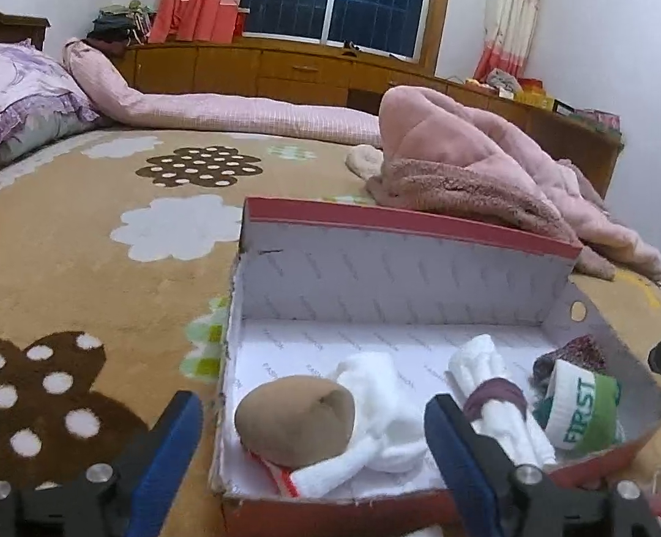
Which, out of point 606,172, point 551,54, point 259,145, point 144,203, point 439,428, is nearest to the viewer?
point 439,428

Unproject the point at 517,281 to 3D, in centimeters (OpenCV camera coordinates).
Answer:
(15.5, 0.8, 28.3)

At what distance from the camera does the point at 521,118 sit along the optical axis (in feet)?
6.541

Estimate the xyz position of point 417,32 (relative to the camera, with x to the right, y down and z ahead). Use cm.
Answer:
(67.8, -181.5, 241.1)

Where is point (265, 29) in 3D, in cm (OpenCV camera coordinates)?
(-44.1, -176.7, 231.4)

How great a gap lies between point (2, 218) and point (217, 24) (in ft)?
7.080

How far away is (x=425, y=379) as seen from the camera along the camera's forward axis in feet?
0.770

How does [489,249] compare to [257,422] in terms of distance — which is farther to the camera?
[489,249]

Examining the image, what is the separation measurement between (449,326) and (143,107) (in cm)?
97.2

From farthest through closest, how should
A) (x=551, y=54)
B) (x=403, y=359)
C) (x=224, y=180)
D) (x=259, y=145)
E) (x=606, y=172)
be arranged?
(x=551, y=54), (x=606, y=172), (x=259, y=145), (x=224, y=180), (x=403, y=359)

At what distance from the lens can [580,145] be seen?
176.7 centimetres

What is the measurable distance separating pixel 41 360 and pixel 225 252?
7.91 inches

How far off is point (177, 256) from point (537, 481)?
0.342 meters

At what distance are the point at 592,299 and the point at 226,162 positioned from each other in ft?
2.024

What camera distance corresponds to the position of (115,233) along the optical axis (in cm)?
36.6

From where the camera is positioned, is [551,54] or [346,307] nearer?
[346,307]

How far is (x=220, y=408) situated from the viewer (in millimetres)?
136

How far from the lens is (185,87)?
1948mm

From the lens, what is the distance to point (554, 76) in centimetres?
203.7

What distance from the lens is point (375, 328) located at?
277 millimetres

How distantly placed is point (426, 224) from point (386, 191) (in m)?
0.288

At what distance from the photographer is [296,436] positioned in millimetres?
137

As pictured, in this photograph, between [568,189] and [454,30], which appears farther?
[454,30]
